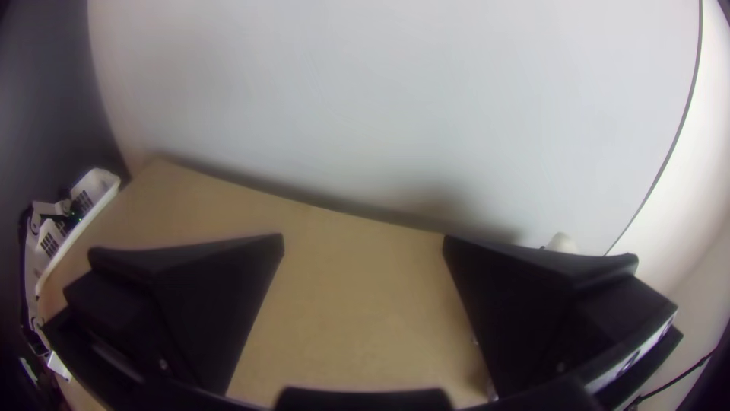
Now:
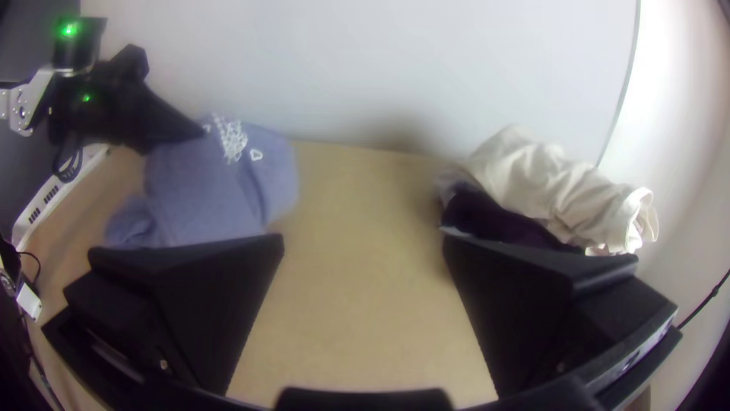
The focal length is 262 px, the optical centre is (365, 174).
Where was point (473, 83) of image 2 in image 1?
[523, 156]
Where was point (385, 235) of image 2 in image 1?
[423, 344]
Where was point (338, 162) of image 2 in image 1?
[375, 247]
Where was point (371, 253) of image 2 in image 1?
[408, 364]
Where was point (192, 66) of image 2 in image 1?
[206, 99]
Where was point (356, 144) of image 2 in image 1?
[389, 203]
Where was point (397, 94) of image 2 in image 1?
[440, 161]
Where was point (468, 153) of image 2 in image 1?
[504, 220]
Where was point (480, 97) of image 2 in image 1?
[527, 170]
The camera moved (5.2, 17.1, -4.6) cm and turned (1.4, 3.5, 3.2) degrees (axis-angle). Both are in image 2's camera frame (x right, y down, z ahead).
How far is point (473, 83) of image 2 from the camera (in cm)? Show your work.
Same point in image 1: (523, 156)
Lens distortion: too large to triangulate
Depth by eye ≈ 55.6 cm
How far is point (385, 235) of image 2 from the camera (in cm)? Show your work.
Same point in image 1: (423, 344)
Lens distortion: too large to triangulate
Depth by eye ≈ 37.1 cm
